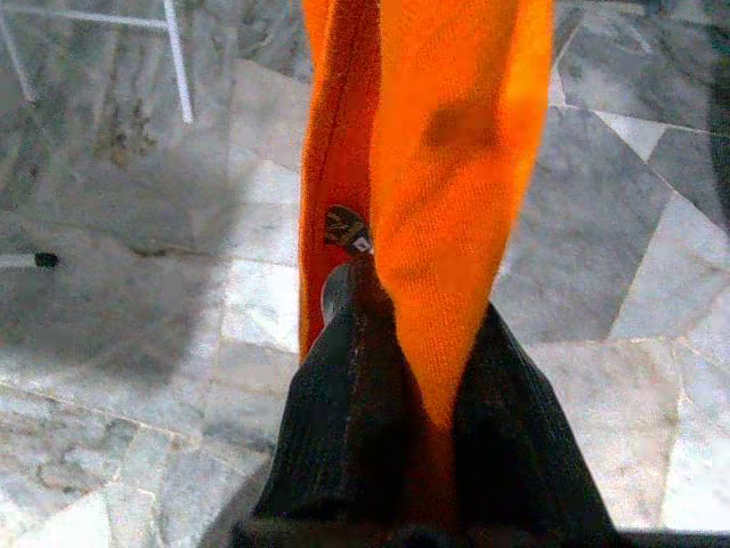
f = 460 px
Question: In the actual world, point (62, 402) is how far from point (220, 241), in cm?
Answer: 37.4

Question: Would point (590, 446) be farther from the viewpoint than point (220, 241)? (Y/N)
Answer: N

Question: Find the distance between point (208, 530) and the camera. In cm, please.
Answer: 67.0

Question: Estimate the camera's range to point (126, 270). In cm, please.
Answer: 85.7

Question: Is the camera closer to point (96, 492) than to point (197, 256)? (Y/N)
Answer: Y

Question: How far off is point (62, 402) from whoever took this picture, in cm?
Answer: 76.6

